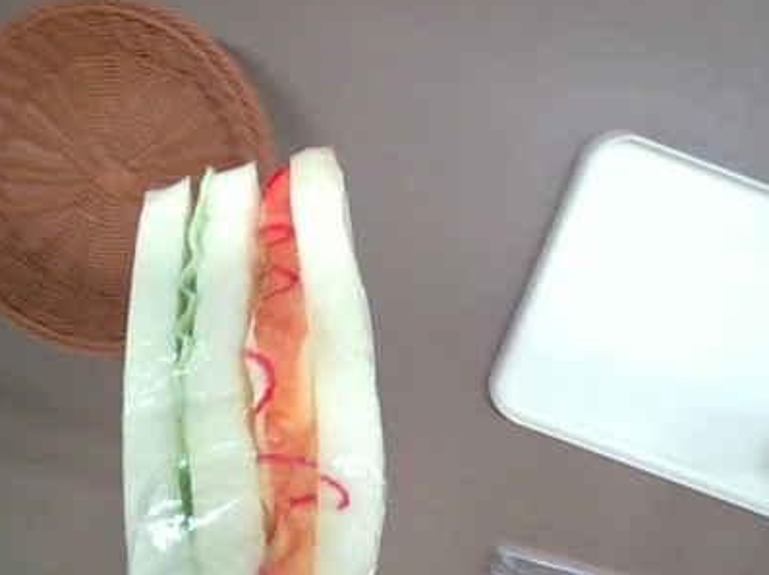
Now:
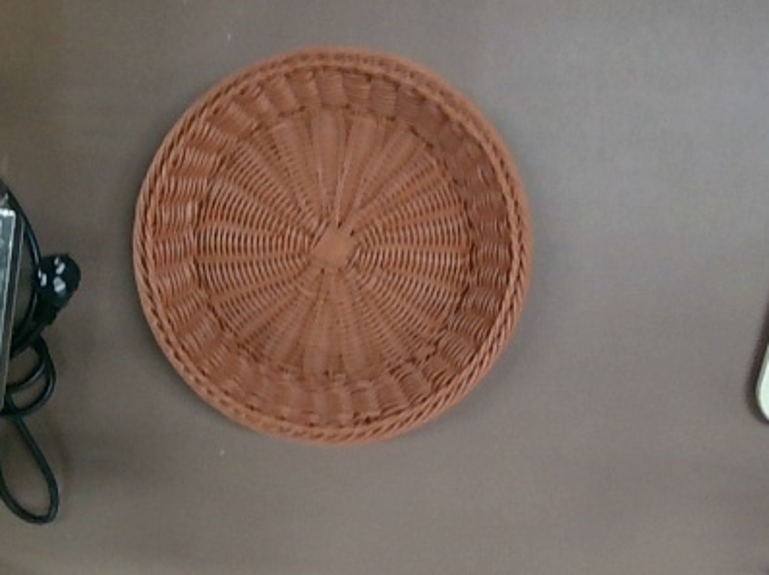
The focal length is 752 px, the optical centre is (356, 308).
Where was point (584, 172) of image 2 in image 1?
[356, 151]
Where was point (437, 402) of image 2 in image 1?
hidden
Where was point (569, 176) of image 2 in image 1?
[342, 152]
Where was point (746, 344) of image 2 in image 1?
[491, 337]
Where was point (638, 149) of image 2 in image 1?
[409, 138]
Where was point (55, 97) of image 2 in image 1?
out of view
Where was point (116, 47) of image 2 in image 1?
out of view
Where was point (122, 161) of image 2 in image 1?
out of view
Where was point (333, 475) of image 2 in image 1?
[99, 388]
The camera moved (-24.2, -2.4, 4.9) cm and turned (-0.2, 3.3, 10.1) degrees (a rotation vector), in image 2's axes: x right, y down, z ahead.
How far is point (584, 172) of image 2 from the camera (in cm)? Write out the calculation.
Same point in image 1: (356, 151)
Lens distortion: small
Corrected for the turn = (356, 151) rotated by (0.2, -3.3, -10.1) degrees = (285, 154)
Shift in x = 285 - 584 = -299 px
Pixels from centre = 285 - 356 = -71 px
Depth = (focal length * move right - pixels from centre * move ahead) / shift = (752 * (-24.2) - (-71) * 4.9) / (-299) = (-18198.4 - (-347.9)) / (-299) = -17850.5 / (-299) = 59.7 cm
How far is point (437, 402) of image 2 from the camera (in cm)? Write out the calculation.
Same point in image 1: hidden, so can't triangulate
Depth ~ 56.6 cm
